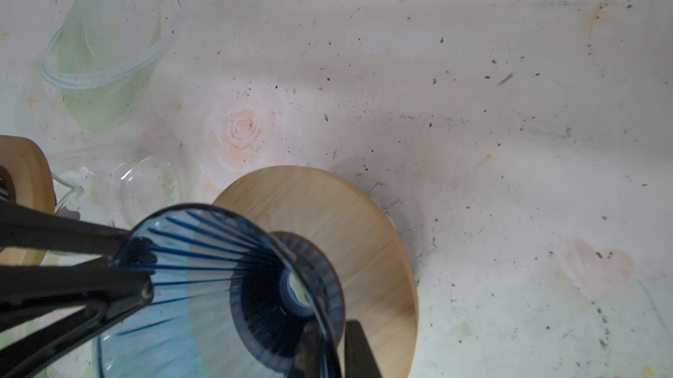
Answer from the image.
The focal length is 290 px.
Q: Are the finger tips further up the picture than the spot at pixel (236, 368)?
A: yes
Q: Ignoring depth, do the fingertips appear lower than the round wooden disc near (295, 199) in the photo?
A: yes
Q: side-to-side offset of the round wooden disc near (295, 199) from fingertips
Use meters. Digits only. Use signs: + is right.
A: -0.016
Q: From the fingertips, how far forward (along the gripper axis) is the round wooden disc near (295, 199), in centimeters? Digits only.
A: 5.4
